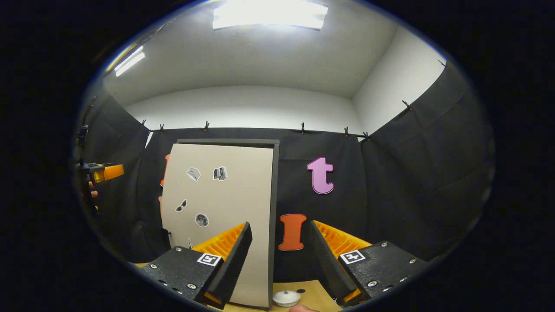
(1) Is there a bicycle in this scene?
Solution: No, there is no bicycle in view.
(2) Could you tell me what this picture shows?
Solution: A wide fisheye view past a gripper's black and orange jaws shows a pale panel with small black-and-white pictures on it, next to a black curtain with a pink letter t and an orange letter I.
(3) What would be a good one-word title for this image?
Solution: Letters
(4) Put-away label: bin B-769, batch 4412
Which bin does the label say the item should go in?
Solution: Bin B-769
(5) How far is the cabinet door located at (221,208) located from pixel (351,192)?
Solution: 89.3 centimeters
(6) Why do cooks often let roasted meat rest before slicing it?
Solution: Resting helps the meat hold on to its juices, so less runs out when it is cut.
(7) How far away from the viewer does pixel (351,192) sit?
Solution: 88.7 centimeters
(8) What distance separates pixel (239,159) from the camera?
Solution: 36.4 centimeters
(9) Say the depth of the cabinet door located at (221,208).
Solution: 31.7 centimeters
